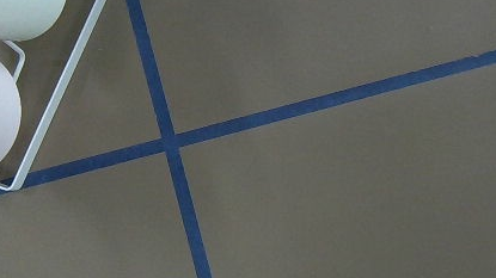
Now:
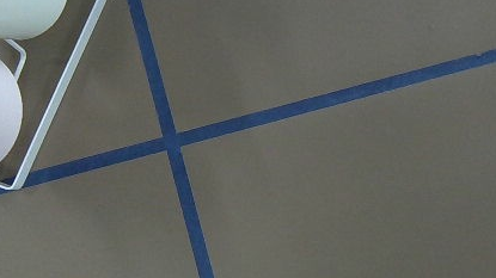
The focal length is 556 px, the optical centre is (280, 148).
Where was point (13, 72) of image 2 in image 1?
[12, 73]
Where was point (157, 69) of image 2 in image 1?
[155, 70]
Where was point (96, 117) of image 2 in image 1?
[95, 118]
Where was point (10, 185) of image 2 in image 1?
[8, 186]
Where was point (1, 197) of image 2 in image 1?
[0, 198]
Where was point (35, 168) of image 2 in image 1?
[33, 169]
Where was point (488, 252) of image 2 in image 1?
[486, 253]
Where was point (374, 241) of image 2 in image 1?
[372, 242]
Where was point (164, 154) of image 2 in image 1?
[162, 155]
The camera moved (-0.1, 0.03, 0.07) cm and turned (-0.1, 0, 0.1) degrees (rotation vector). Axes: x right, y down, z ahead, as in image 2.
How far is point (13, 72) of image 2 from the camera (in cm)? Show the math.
Same point in image 1: (12, 73)
Lens distortion: small
With the camera's turn undone = (12, 73) rotated by (0.1, 0, -0.1) degrees = (12, 72)
Disparity in x = 12 - 13 = -1 px, too small to triangulate
Depth ≈ 39.0 cm
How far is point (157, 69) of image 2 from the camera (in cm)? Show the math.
Same point in image 1: (155, 70)
Lens distortion: small
With the camera's turn undone = (155, 70) rotated by (0.1, 0, -0.1) degrees = (155, 69)
Disparity in x = 155 - 157 = -2 px, too small to triangulate
Depth ≈ 39.9 cm
